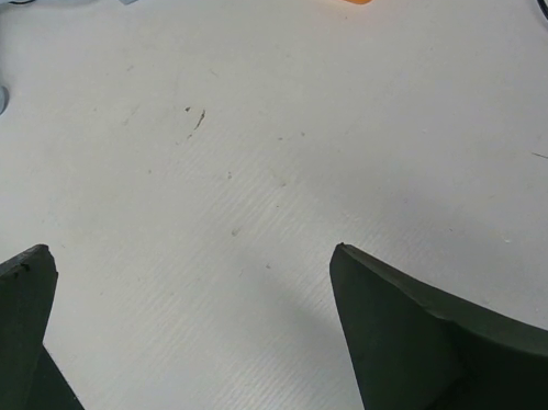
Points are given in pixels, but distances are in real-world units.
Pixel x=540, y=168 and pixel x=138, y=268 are 27 cm apart.
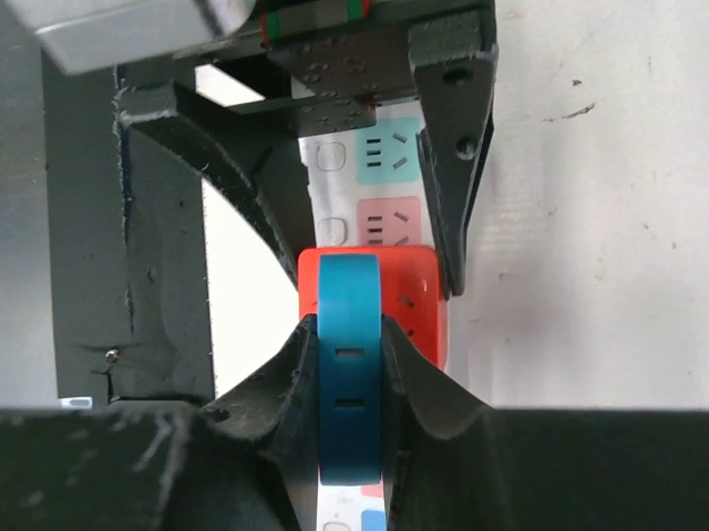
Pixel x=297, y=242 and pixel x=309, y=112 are 6 cm apart.
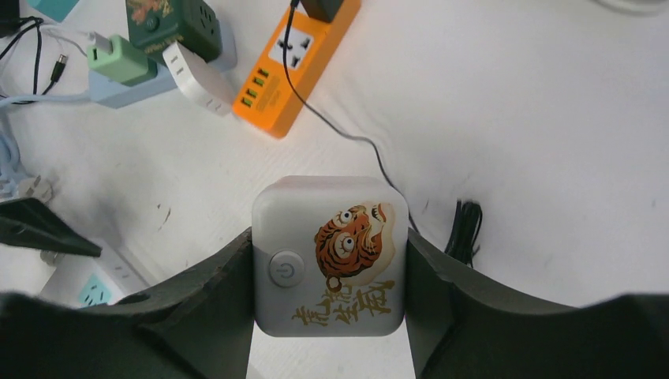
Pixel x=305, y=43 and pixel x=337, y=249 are 24 cm apart.
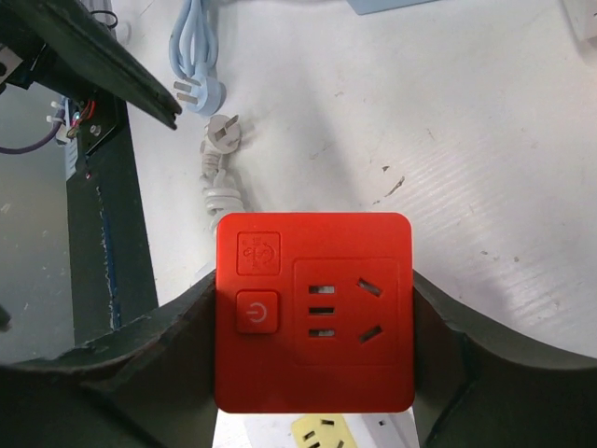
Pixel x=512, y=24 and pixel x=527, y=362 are 25 cm apart.
